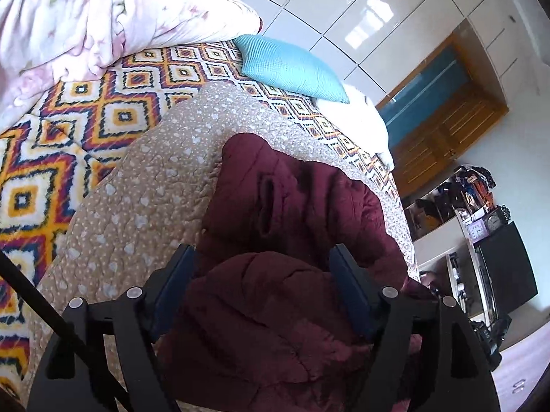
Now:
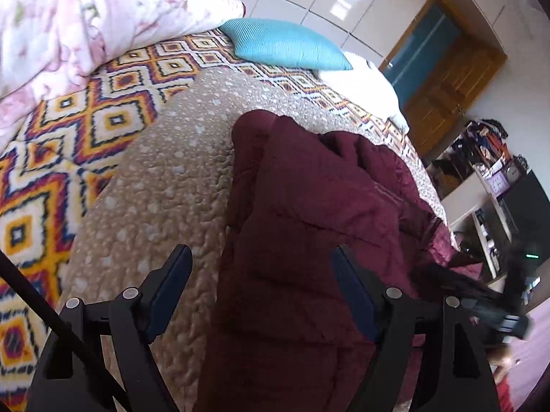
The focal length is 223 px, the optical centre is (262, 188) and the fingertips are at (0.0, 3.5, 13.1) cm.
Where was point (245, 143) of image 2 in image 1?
[232, 160]
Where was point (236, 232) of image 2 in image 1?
[210, 234]
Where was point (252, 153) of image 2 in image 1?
[237, 169]
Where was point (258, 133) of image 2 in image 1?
[245, 152]
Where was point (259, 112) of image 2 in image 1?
[249, 134]
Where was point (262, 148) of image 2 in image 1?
[246, 166]
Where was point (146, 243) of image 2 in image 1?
[134, 229]
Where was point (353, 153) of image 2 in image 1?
[326, 185]
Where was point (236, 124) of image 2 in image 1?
[228, 141]
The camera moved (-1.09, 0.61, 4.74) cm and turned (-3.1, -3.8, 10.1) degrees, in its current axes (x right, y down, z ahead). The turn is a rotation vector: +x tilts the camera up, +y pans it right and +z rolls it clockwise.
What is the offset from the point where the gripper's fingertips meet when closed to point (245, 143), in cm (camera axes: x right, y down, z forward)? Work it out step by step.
Match in image 1: (232, 160)
Lens distortion: small
Corrected for the turn = (232, 160) rotated by (3.1, 3.8, -10.1) degrees = (241, 152)
Disparity in y = 152 - 143 = 9 px, too small to triangulate
Depth ≈ 27.2 cm
Right of the camera = (x - centre x) × depth / focal length = (245 - 262) × 27.2 / 223 = -2.1 cm
Down from the camera = (y - centre y) × depth / focal length = (143 - 188) × 27.2 / 223 = -5.5 cm
Offset = (right, down, depth) - fingertips = (-2.1, -5.5, 27.2) - (0.0, 3.5, 13.1) = (-2.1, -9.0, 14.1) cm
Between the fingers? no
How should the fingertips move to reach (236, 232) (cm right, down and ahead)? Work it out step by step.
Match in image 1: (210, 234)
Lens distortion: small
Corrected for the turn = (210, 234) rotated by (3.1, 3.8, -10.1) degrees = (233, 228)
Disparity in y = 228 - 232 = -4 px, too small to triangulate
Depth ≈ 22.0 cm
Right of the camera = (x - centre x) × depth / focal length = (236 - 262) × 22.0 / 223 = -2.6 cm
Down from the camera = (y - centre y) × depth / focal length = (232 - 188) × 22.0 / 223 = 4.3 cm
Offset = (right, down, depth) - fingertips = (-2.6, 4.3, 22.0) - (0.0, 3.5, 13.1) = (-2.6, 0.8, 8.9) cm
Between the fingers? no
